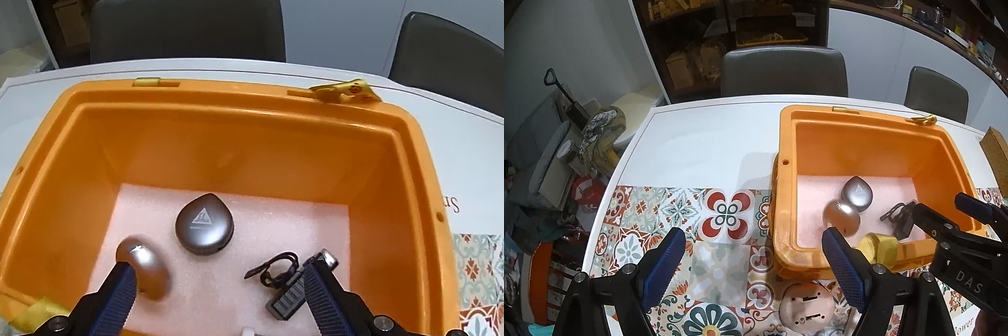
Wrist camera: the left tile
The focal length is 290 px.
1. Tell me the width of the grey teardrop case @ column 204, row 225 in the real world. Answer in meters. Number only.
0.055
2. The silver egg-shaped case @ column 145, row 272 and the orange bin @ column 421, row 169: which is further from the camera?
silver egg-shaped case
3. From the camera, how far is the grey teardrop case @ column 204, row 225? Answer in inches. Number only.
10.3
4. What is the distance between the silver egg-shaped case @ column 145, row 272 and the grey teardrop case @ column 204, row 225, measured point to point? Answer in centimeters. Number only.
7.9
